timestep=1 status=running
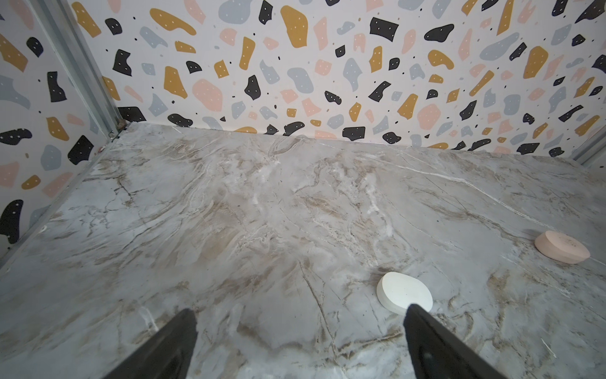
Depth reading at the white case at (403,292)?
24.6 cm
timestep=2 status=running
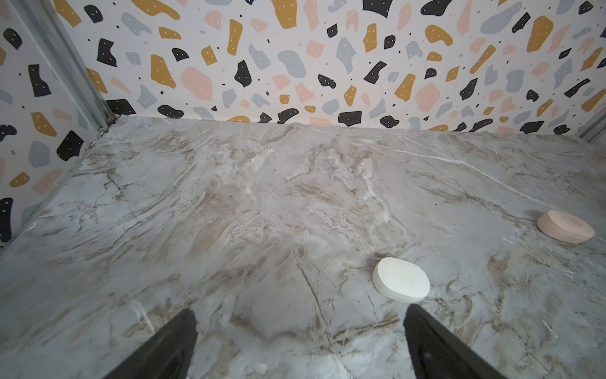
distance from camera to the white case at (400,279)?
23.8 cm
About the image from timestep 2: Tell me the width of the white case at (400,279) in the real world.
4.4 cm
